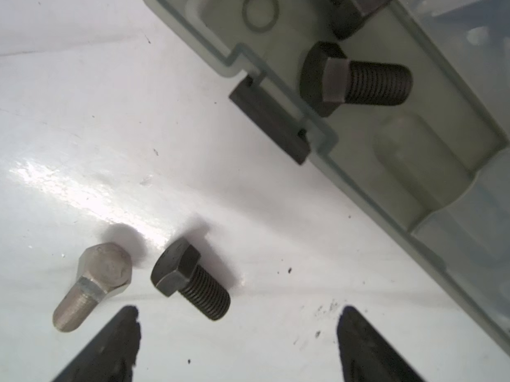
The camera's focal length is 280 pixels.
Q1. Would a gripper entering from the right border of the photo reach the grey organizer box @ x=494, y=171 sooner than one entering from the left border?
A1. Yes

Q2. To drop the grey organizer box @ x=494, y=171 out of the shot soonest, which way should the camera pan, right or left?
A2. Left

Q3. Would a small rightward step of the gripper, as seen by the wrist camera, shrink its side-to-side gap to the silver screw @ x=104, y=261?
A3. No

